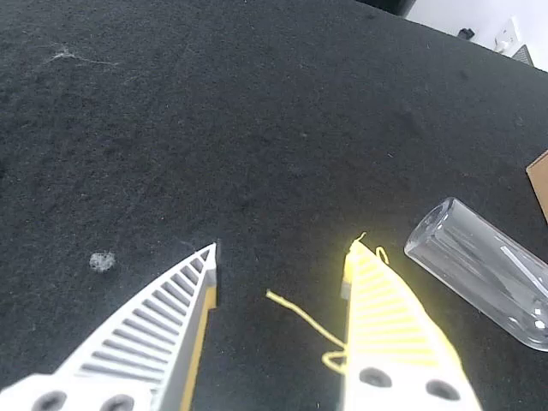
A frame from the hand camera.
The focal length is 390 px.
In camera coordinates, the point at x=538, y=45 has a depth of 122 cm.
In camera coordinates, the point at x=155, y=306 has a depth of 10 cm.
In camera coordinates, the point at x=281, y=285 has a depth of 21 cm.
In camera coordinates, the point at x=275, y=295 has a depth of 20 cm.
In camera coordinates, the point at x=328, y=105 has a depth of 29 cm.
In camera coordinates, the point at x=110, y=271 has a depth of 19 cm.
